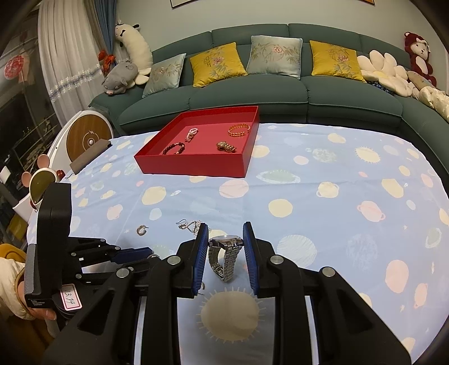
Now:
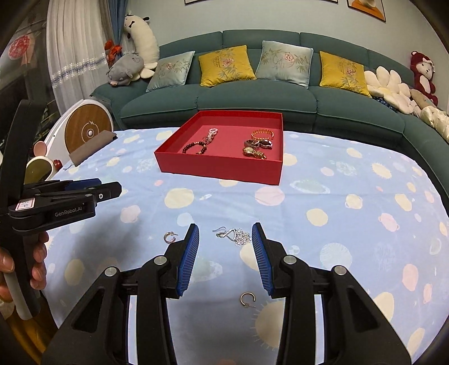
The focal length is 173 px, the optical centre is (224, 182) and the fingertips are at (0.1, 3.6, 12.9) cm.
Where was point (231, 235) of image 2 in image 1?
[191, 226]
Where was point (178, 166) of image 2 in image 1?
[157, 166]
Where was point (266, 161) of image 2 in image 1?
[233, 154]
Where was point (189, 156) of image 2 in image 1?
[167, 156]
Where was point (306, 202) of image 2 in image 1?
[271, 193]
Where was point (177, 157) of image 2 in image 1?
[156, 158]
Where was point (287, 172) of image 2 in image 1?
[256, 164]
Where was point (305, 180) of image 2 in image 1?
[274, 170]
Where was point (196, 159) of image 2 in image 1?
[173, 159]
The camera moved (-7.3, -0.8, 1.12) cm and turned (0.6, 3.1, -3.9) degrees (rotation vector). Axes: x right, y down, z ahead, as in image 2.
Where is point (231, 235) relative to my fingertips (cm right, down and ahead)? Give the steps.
Match in image 1: (191, 226)
Lens distortion: small
Corrected for the turn = (191, 226) rotated by (-0.6, -3.1, 3.9) degrees = (178, 226)
Disparity in x = 178 - 231 = -53 px
Pixels from centre = 178 - 224 = -46 px
Depth = (focal length × move right - pixels from centre × move ahead) / disparity = (173 × (-7.3) - (-46) × 1.12) / (-53) = (-1262.9 - (-51.52)) / (-53) = -1211.38 / (-53) = 22.9 cm
Right of the camera ≈ 0.9 cm
Down from the camera ≈ 7.2 cm
Offset = (right, down, depth) - fingertips = (0.9, 7.2, 22.9) - (0.1, 3.6, 12.9) = (0.8, 3.6, 10.0) cm
Is that point where the fingertips would close? no
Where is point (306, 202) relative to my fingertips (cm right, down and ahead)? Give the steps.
Match in image 1: (271, 193)
Lens distortion: too large to triangulate
Depth by eye ≈ 24.9 cm
Right of the camera ≈ 12.9 cm
Down from the camera ≈ 3.2 cm
Offset = (right, down, depth) - fingertips = (12.9, 3.2, 24.9) - (0.1, 3.6, 12.9) = (12.8, -0.4, 12.0) cm
Is that point where the fingertips would close? no
